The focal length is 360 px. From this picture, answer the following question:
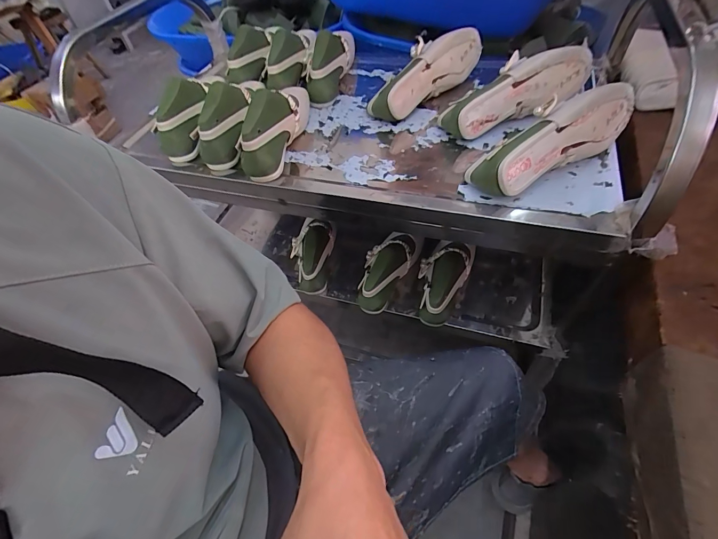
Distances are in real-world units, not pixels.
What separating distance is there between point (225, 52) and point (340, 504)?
1.019 metres

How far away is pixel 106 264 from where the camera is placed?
0.193 meters

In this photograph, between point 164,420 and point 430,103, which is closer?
point 164,420

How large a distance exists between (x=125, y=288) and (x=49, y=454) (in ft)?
0.273

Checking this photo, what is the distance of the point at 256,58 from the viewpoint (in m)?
0.766

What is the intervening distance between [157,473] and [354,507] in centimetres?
11.9

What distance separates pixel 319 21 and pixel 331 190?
816 millimetres

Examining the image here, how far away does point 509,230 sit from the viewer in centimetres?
44.5

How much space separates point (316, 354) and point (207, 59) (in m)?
1.051

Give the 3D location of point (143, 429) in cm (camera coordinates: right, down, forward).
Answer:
(-12.1, 9.0, 20.3)

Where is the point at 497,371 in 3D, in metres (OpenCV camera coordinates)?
(0.183, 0.134, 0.474)

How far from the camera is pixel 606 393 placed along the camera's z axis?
968mm

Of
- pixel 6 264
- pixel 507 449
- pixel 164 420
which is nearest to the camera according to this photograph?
pixel 6 264

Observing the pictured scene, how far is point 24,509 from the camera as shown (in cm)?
15.8

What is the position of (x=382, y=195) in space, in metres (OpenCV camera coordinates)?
(0.032, -0.102, 0.494)

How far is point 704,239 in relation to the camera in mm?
424

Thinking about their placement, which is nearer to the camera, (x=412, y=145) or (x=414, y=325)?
(x=412, y=145)

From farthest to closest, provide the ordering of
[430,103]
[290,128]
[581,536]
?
[581,536] > [430,103] > [290,128]

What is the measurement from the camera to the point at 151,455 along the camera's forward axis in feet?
0.672

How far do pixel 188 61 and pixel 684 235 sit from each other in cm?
124.0

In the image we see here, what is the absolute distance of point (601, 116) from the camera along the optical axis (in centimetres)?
43.3

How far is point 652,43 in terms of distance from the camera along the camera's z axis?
562 mm

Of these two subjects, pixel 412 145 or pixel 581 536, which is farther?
pixel 581 536
